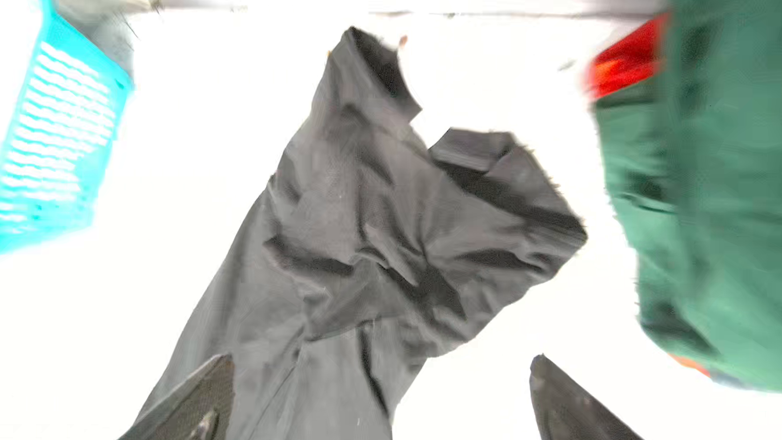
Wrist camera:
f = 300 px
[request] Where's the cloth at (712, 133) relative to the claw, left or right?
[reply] Right.
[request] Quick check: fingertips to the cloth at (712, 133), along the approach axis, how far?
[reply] 101mm.
